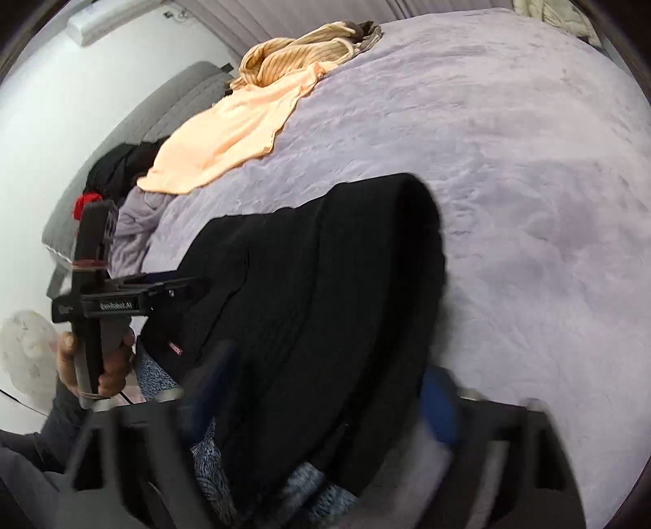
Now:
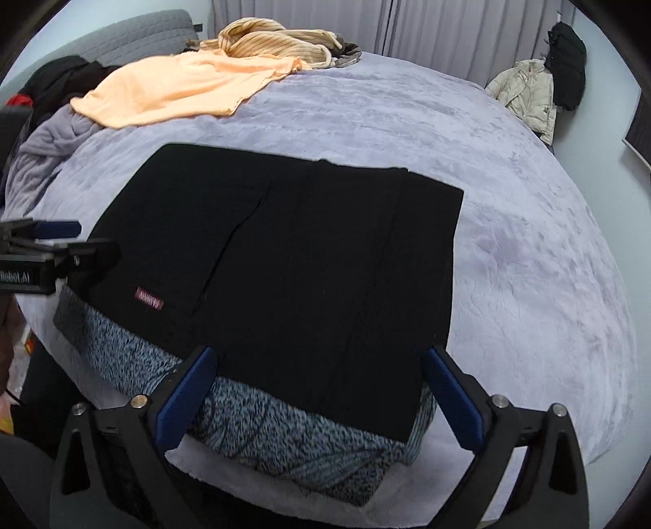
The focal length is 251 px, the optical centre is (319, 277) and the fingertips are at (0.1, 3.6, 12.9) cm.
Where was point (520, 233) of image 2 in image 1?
[595, 189]
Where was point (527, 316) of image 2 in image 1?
[605, 333]
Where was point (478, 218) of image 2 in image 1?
[530, 187]
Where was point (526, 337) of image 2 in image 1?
[597, 369]
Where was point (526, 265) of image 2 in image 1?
[608, 240]
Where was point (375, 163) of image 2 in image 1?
[399, 156]
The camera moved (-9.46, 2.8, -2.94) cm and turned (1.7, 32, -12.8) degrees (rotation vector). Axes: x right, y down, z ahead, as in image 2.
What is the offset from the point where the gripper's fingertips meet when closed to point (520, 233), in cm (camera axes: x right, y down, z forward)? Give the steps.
In image 1: (595, 189)
Lens distortion: too large to triangulate
Depth ≈ 21.7 cm
Right of the camera ≈ 23.3 cm
Down from the camera ≈ -5.1 cm
From the fingertips = (right, down, depth) − fingertips = (23.3, -5.1, 21.7) − (0.1, 3.6, 12.9) = (23.2, -8.7, 8.8) cm
Would the fingertips close on that exact spot? no
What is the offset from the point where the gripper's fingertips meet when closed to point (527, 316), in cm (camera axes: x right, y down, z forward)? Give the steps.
In image 1: (605, 333)
Lens distortion: too large to triangulate
Depth ≈ 16.4 cm
Right of the camera ≈ 18.6 cm
Down from the camera ≈ 3.5 cm
From the fingertips = (right, down, depth) − fingertips = (18.6, 3.5, 16.4) − (0.1, 3.6, 12.9) = (18.5, -0.1, 3.5) cm
Would the fingertips close on that exact spot? no
